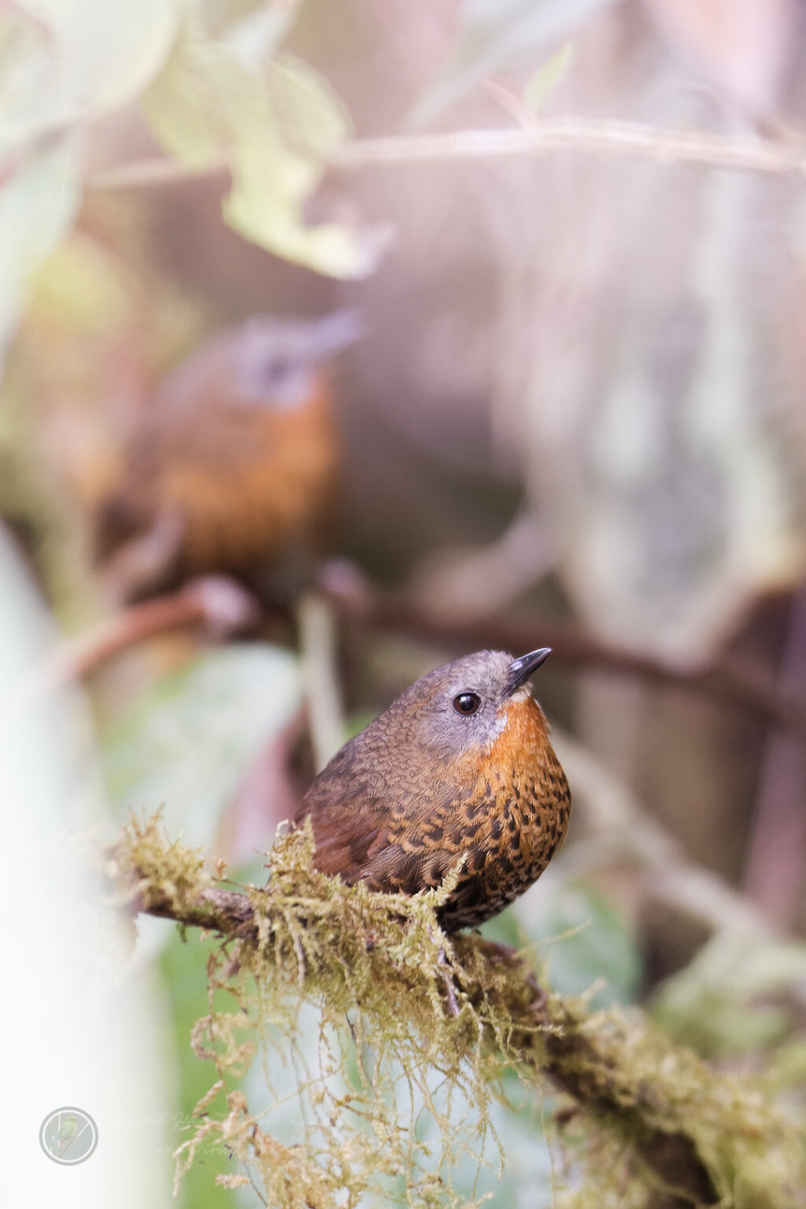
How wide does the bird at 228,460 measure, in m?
0.055
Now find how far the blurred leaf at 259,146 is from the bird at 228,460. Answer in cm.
8.8
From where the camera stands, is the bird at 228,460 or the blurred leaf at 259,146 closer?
blurred leaf
